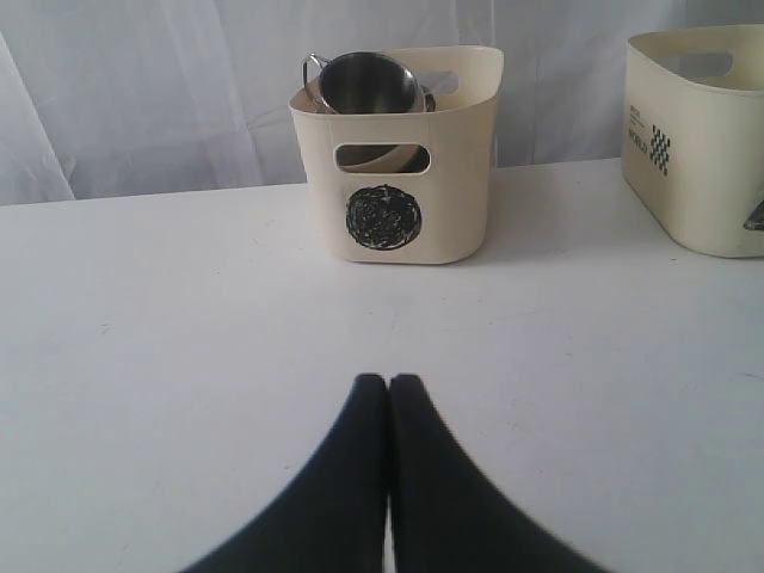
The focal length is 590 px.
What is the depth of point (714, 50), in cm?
60.2
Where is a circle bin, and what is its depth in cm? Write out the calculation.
Pixel: (423, 217)
Edge pixels: (302, 155), (490, 155)
Size in pixels = 490 - 302 = 188 px
True size ≈ 15.5 cm
Depth = focal length * true size / size in pixels = 590 * 15.5 / 188 = 48.6 cm
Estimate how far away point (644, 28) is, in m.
0.698
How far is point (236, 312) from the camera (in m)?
0.491
